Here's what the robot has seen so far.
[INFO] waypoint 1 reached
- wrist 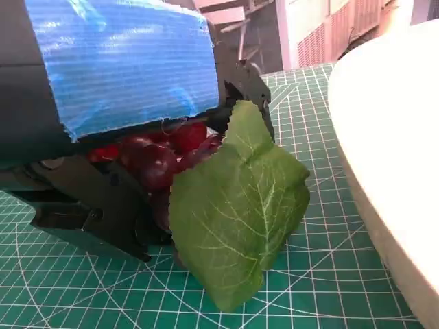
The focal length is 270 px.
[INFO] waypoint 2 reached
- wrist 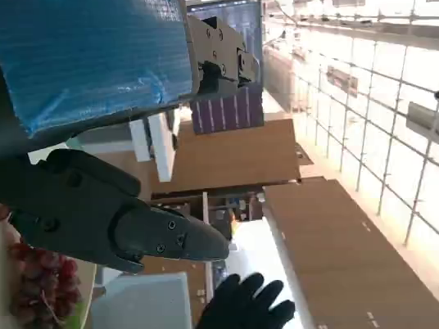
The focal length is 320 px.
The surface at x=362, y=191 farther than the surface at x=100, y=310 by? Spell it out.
Two hundred twenty-two centimetres.
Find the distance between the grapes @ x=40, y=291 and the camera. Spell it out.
Thirty-three centimetres.
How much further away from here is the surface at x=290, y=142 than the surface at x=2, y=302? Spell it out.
Three hundred thirty-five centimetres.
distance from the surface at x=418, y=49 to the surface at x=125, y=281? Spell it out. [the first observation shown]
Twenty-two centimetres.
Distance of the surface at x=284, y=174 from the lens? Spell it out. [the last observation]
Three hundred fifty-three centimetres.
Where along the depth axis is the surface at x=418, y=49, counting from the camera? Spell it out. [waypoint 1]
Sixteen centimetres.
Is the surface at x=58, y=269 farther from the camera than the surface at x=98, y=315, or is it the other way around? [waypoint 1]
The surface at x=58, y=269.
